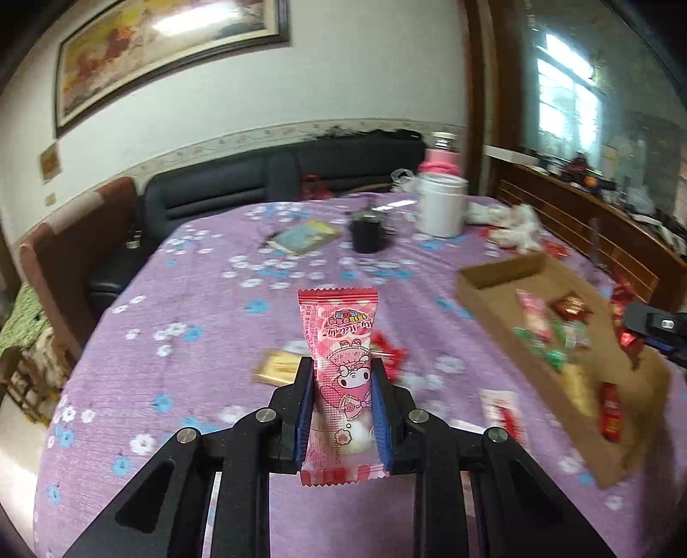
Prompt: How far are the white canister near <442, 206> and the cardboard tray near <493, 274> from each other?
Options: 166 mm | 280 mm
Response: 166 mm

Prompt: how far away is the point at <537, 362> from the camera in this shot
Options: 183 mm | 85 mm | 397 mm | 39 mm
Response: 183 mm

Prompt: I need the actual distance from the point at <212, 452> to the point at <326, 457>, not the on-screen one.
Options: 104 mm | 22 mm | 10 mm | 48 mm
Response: 48 mm

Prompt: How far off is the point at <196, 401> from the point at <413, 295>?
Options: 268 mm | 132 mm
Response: 268 mm

